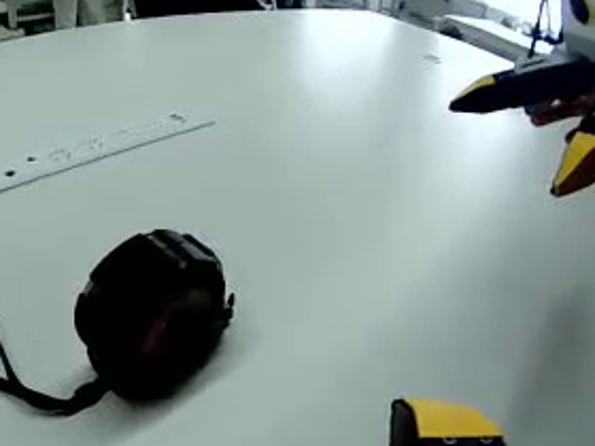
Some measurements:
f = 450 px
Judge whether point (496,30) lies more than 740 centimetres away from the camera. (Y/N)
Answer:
N
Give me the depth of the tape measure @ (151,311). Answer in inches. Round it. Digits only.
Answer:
8
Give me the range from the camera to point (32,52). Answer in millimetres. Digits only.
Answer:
718
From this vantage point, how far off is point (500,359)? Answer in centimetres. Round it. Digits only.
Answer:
33
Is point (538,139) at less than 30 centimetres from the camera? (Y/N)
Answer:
N
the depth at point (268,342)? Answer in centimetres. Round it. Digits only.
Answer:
30
